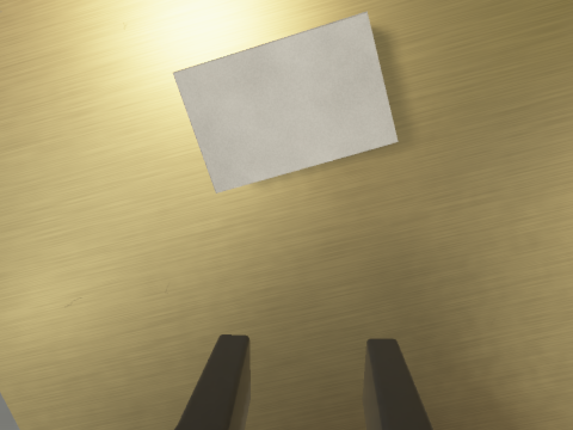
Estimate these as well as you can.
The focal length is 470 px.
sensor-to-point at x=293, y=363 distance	302 millimetres
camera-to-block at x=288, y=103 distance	206 millimetres
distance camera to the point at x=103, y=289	295 millimetres
